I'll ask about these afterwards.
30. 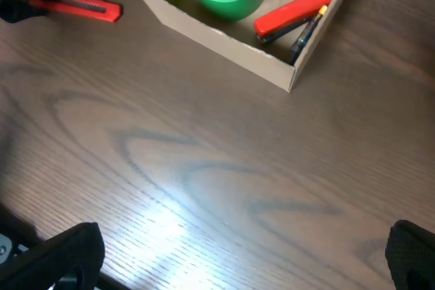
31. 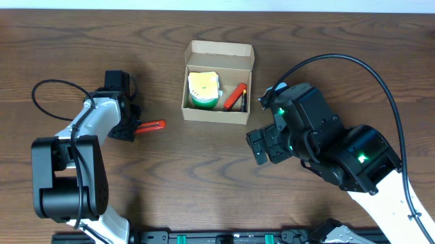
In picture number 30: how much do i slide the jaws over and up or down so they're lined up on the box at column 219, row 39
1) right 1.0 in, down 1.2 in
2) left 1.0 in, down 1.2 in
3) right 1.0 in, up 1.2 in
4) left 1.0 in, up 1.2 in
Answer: 4)
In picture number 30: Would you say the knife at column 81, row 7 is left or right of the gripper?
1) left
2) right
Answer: 1)
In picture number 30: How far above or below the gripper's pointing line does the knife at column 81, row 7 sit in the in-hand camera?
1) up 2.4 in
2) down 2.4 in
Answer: 1)
